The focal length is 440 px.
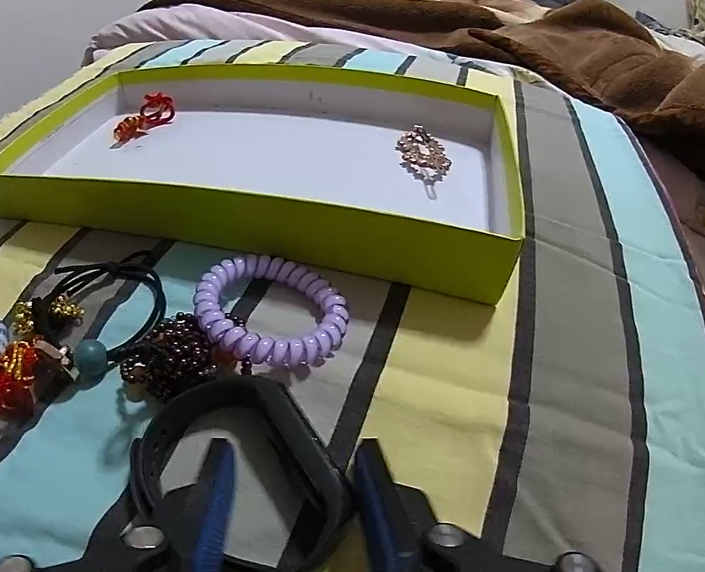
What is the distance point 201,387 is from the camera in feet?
0.397

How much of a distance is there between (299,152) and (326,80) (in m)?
0.067

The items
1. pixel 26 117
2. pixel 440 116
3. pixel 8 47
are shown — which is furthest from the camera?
pixel 8 47

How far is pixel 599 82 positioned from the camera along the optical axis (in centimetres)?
50.8

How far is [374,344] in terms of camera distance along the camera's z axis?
0.154 meters

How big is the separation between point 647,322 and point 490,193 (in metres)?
0.104

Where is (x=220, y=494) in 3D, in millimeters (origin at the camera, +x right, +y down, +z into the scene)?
(-30, 49, 93)

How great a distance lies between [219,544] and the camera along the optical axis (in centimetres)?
8.4

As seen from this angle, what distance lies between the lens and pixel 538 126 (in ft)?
1.003

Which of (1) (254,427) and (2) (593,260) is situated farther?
(2) (593,260)

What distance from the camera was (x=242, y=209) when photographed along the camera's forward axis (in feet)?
0.535

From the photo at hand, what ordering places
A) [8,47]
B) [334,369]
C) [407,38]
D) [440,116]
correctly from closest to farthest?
[334,369]
[440,116]
[407,38]
[8,47]

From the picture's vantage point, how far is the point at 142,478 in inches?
4.05

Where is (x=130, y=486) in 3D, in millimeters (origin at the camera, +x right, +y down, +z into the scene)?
(-63, 57, 106)

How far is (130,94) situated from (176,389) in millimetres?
272

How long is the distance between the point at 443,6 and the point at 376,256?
73.1cm

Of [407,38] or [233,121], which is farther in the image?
[407,38]

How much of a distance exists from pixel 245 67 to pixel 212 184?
11.3 cm

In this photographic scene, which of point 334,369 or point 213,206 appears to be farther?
point 213,206

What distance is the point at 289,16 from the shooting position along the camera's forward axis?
64.3 centimetres

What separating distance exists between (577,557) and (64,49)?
1572 mm

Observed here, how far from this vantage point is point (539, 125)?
0.307 meters

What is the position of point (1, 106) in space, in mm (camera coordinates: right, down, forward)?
(-990, -580, 925)
